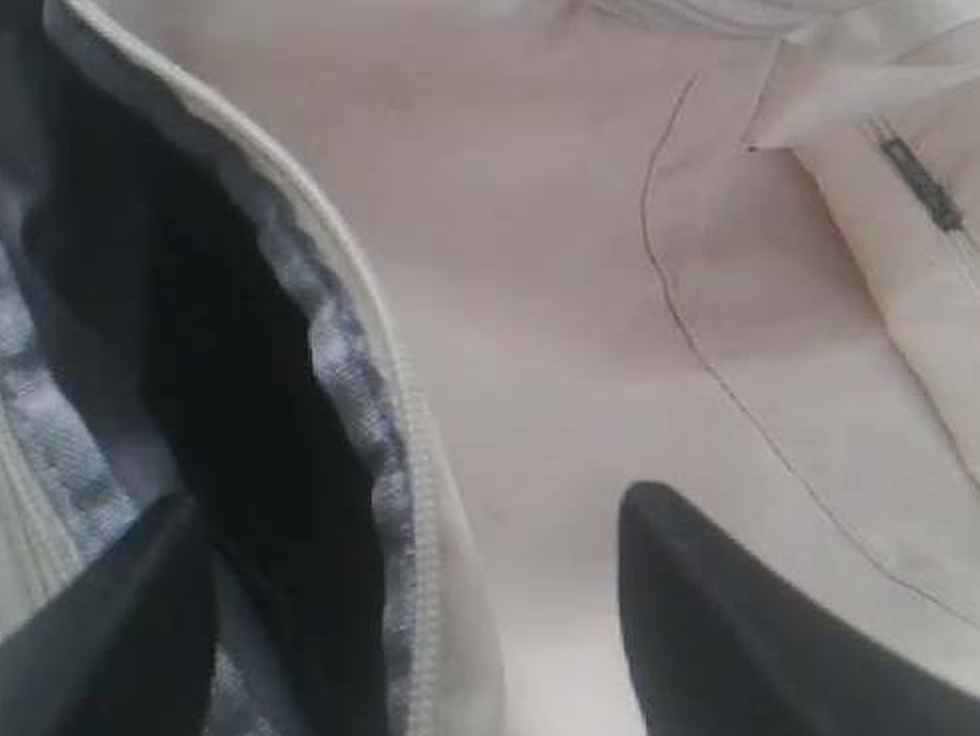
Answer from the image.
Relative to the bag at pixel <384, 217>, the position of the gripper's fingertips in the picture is lower.
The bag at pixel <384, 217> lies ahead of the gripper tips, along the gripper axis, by 181 millimeters.
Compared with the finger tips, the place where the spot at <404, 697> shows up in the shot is lower.
